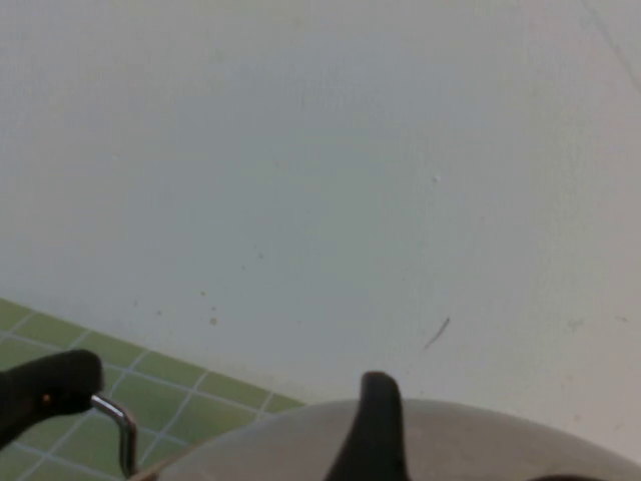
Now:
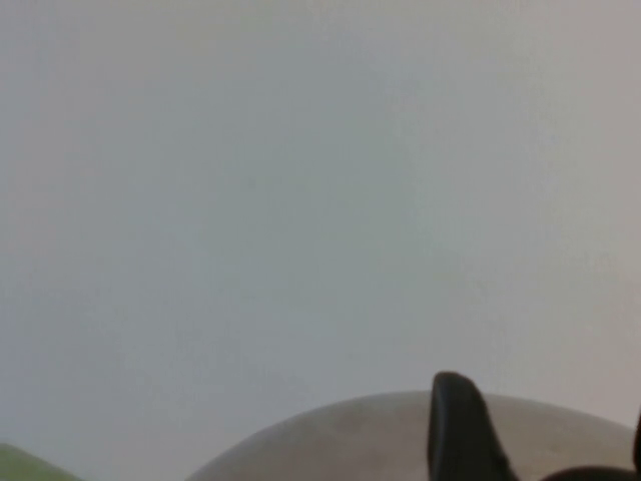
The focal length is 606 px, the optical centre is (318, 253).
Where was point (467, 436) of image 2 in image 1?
on the gripper
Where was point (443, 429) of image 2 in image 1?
on the gripper
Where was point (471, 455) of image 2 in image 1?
on the gripper
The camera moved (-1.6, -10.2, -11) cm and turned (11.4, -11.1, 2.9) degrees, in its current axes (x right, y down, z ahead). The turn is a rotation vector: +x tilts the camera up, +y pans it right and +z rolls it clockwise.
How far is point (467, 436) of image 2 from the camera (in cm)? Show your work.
In image 1: it moves with the camera, so can't triangulate
Depth by eye ≈ 9.1 cm
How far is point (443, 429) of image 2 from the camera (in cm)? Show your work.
In image 1: it moves with the camera, so can't triangulate
Depth by eye ≈ 9.4 cm
